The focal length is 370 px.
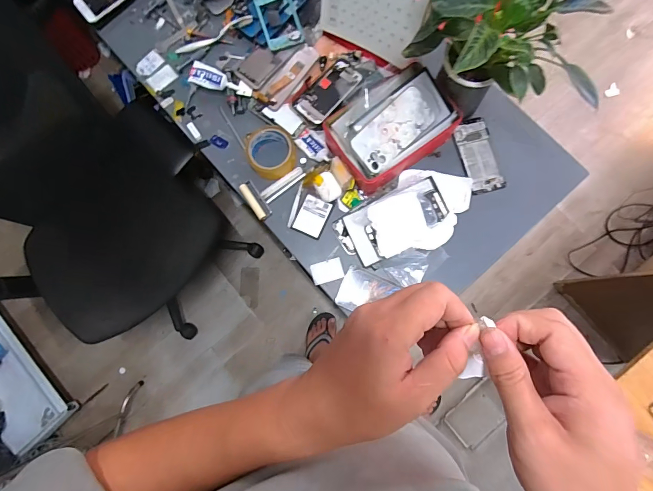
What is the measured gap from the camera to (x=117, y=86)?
131.2 centimetres

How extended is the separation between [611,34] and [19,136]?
219.3cm

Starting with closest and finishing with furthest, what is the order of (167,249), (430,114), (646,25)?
(430,114) → (167,249) → (646,25)

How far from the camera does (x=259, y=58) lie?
2.536 ft

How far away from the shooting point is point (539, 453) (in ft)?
0.712

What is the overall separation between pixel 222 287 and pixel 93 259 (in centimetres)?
46.3

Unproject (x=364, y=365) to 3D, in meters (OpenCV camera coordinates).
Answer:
(0.025, 0.076, 0.233)

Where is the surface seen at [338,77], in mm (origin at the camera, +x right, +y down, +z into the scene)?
(25, -337, 739)

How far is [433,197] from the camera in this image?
0.702m

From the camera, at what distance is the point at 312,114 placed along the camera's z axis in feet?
2.395

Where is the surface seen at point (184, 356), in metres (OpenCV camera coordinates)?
(-0.544, 0.426, 1.404)

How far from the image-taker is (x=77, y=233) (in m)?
1.088

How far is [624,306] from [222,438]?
4.191 feet

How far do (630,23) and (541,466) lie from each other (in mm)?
2076

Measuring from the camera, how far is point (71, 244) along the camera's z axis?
3.514ft

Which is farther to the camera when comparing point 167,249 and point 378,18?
point 167,249

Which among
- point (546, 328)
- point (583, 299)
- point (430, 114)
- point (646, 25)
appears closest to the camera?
point (546, 328)

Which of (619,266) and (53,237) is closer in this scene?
(53,237)

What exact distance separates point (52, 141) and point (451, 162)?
1070mm

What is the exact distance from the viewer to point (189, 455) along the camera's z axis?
0.289m

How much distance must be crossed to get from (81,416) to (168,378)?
0.324 meters

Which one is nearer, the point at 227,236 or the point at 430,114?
the point at 430,114

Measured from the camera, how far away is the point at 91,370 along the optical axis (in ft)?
4.601
